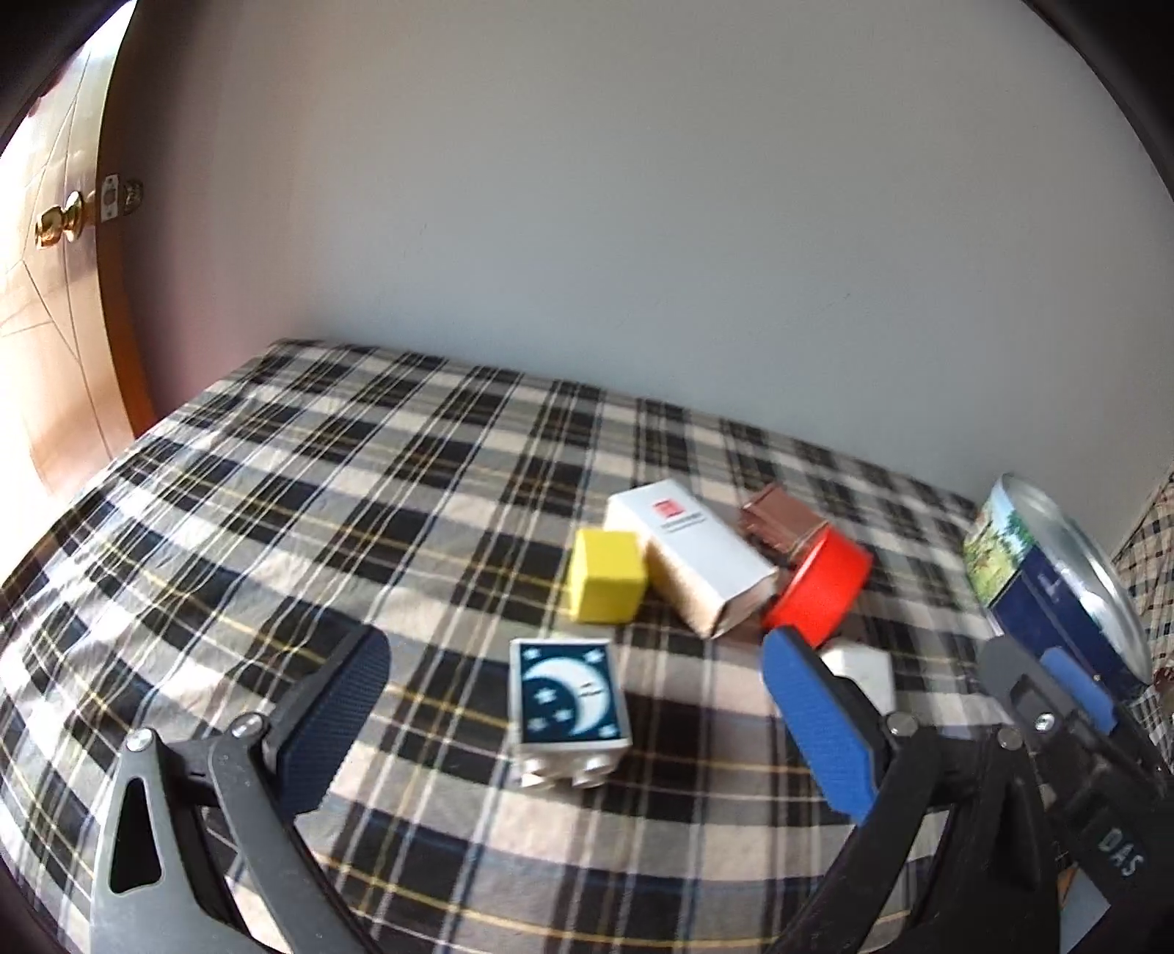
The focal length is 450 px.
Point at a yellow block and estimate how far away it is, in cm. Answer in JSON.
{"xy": [609, 577], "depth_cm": 16.7}
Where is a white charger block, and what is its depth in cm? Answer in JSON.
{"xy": [870, 667], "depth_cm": 15.4}
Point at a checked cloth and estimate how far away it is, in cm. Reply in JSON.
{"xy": [409, 494], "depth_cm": 22.6}
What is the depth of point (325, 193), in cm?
30.1
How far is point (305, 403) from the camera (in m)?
0.283
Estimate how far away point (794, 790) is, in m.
0.130
